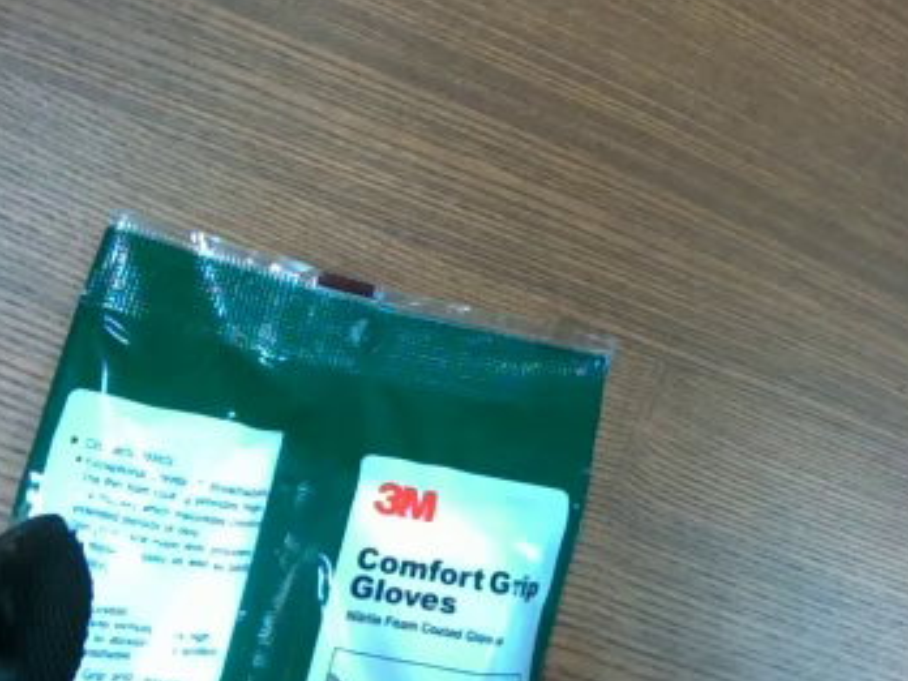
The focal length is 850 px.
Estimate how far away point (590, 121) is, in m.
0.257
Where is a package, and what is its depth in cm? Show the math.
Position in the image: (309, 460)
Opposite edges: (29, 457), (563, 579)
Apparent span = √((563 - 29)² + (579 - 457)²) = 548 px
Real span ≈ 13.7 cm
Depth = focal length × real span / apparent span = 850 × 13.7 / 548 = 21.2 cm
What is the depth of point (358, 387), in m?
0.220
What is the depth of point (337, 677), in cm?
20.6
